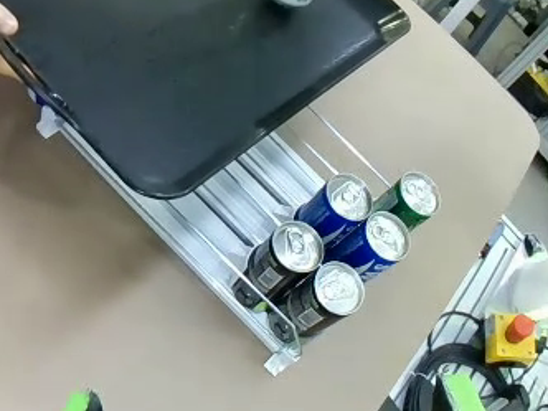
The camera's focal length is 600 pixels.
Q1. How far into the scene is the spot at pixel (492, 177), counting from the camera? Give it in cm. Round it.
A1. 91 cm from the camera.

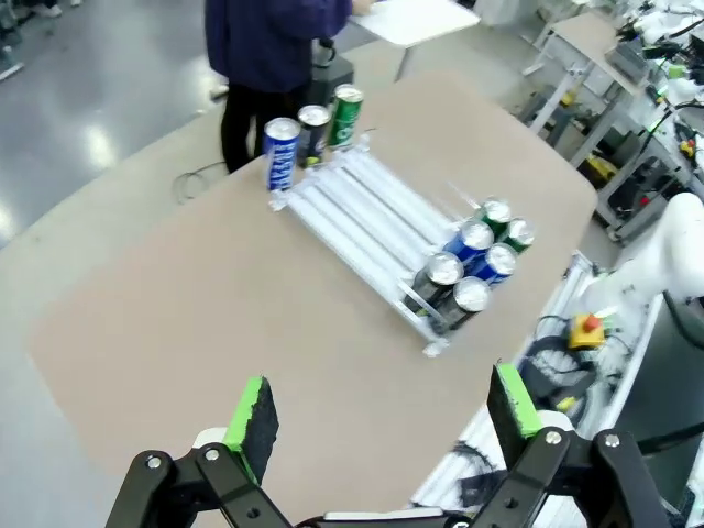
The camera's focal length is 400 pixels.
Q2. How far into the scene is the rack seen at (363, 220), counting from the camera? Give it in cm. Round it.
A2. 70 cm from the camera.

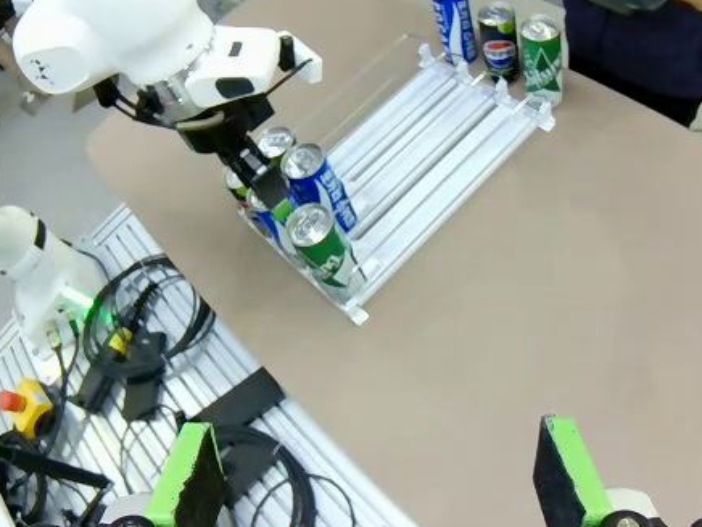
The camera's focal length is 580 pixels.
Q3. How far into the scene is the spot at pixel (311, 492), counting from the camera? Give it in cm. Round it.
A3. 75 cm from the camera.

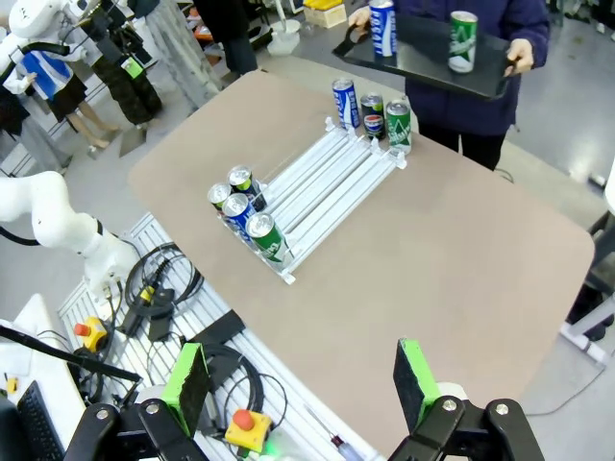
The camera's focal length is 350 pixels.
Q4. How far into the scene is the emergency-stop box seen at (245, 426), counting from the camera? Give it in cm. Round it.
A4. 61 cm from the camera.

